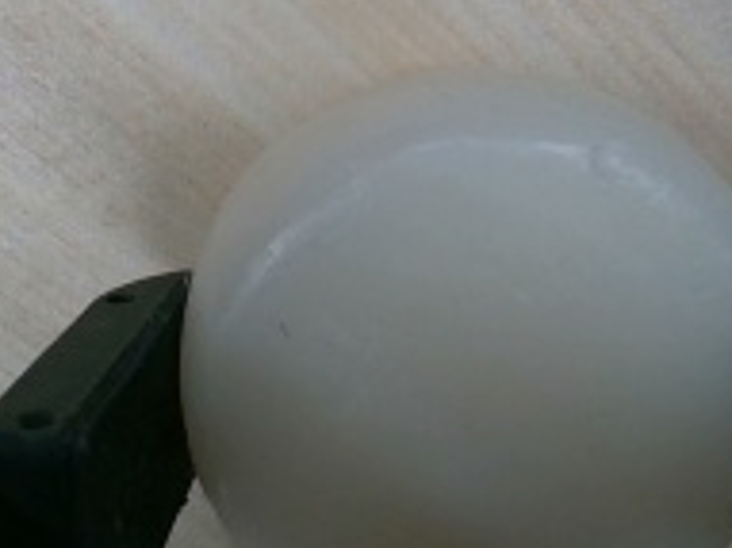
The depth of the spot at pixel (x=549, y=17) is 0.106 metres.
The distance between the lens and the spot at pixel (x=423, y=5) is 0.105 metres.
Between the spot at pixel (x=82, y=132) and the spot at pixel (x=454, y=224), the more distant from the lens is the spot at pixel (x=82, y=132).
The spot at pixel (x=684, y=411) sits 0.072 metres from the camera.
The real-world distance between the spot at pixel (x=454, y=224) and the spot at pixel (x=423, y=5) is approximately 0.048 metres.
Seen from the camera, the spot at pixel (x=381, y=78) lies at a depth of 0.108 metres.
